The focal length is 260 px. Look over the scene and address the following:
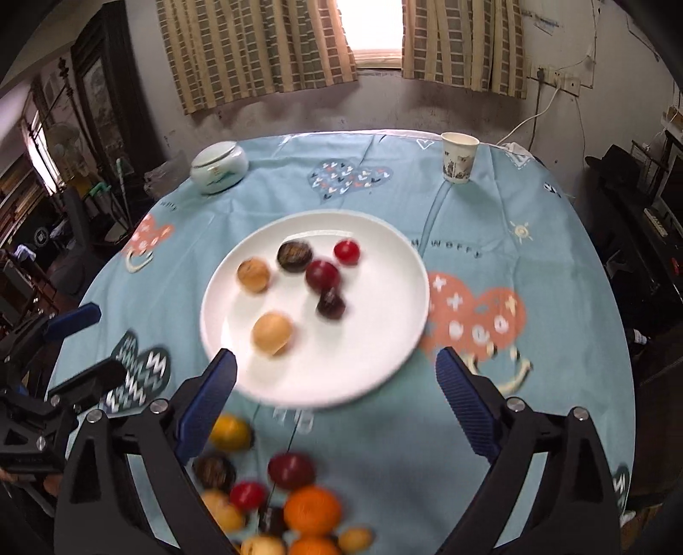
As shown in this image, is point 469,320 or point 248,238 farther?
point 248,238

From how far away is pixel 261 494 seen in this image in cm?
16.0

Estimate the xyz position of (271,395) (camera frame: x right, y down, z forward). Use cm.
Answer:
(-5.9, 10.3, 21.1)

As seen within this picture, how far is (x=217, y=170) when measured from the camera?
1.546ft

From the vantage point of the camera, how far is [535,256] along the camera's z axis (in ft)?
0.930

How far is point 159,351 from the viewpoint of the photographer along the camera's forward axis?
0.920 feet

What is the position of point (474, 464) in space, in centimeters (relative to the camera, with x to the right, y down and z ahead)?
(12.1, 16.5, 16.6)

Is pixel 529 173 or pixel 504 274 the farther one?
pixel 529 173

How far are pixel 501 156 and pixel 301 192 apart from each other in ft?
1.478

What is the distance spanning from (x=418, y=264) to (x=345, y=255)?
0.086 metres

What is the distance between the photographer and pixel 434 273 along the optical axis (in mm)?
305

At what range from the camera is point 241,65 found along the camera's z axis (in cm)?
80.6

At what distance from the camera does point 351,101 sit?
3.013ft

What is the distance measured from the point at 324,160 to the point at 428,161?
22.0cm

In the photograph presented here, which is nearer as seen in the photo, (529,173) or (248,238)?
(248,238)

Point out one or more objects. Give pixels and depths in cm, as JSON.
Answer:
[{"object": "lidded ceramic jar", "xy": [219, 169], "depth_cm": 47.1}, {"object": "paper cup", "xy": [457, 158], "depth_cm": 38.8}, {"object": "white plate", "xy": [375, 342], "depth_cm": 25.6}]

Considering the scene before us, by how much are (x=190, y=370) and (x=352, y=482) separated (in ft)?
0.706

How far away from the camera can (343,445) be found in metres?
0.201
